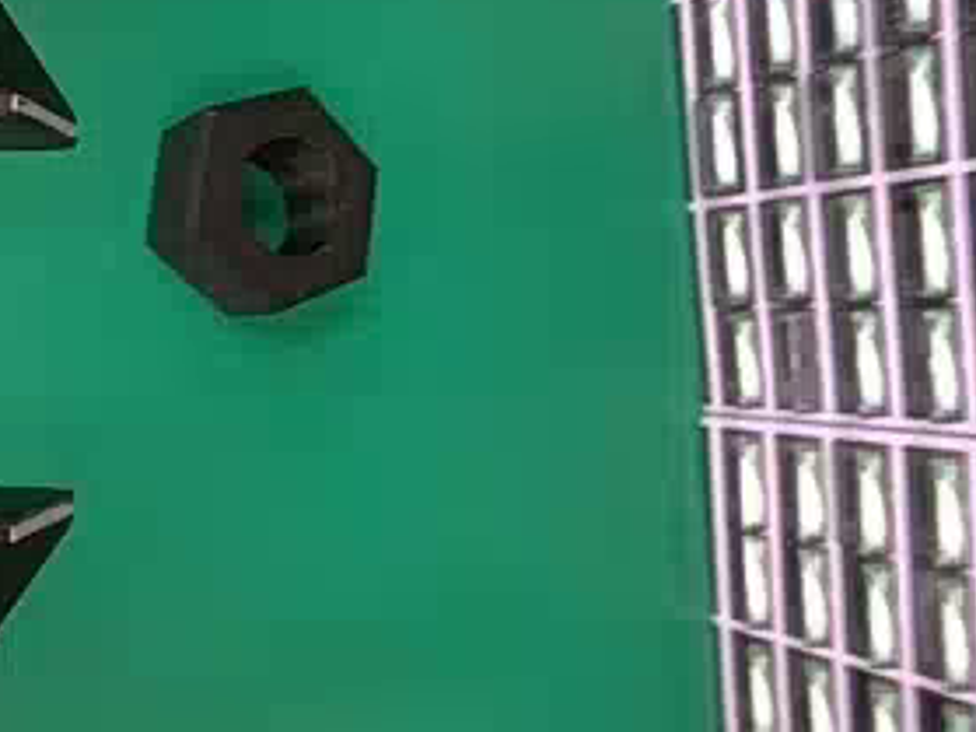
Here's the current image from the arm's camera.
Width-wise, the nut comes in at 94 mm.
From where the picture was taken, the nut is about 298 mm away.
